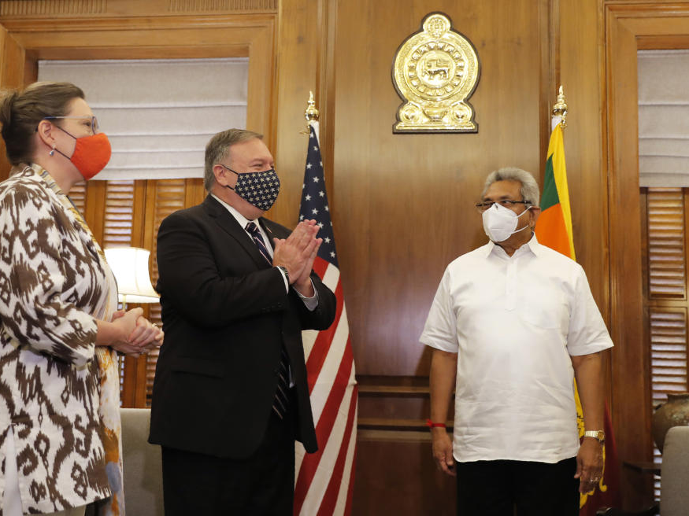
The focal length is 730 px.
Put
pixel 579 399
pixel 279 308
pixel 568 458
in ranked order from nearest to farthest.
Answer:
pixel 279 308, pixel 568 458, pixel 579 399

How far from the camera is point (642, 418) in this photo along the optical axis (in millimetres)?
3573

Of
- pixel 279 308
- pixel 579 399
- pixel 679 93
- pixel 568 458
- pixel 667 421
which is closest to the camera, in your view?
pixel 279 308

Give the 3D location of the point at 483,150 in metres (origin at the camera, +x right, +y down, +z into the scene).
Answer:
(0.67, -0.52, 3.54)

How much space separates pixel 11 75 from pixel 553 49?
115 inches

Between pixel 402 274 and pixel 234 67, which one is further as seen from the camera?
pixel 234 67

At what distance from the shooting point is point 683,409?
11.1 feet

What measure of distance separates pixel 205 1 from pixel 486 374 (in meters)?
2.67

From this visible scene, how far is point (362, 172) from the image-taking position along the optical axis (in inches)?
141

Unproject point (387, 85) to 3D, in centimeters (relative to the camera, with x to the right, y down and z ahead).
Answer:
(21, -86, 362)

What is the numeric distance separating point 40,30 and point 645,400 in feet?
13.1

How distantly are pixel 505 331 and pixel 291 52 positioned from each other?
6.49ft

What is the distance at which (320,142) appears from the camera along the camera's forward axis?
3626 mm

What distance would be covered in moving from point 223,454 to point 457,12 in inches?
105

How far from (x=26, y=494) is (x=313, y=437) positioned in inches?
28.5

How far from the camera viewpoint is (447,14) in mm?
3642

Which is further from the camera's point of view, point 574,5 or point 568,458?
point 574,5

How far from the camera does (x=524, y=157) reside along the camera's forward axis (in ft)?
11.5

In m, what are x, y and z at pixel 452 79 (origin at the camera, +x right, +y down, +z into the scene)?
(0.53, -0.88, 3.61)

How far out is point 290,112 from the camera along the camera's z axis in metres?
3.63

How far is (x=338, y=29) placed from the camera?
3.66m

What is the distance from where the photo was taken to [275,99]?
382 centimetres

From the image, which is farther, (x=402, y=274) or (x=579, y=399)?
(x=402, y=274)
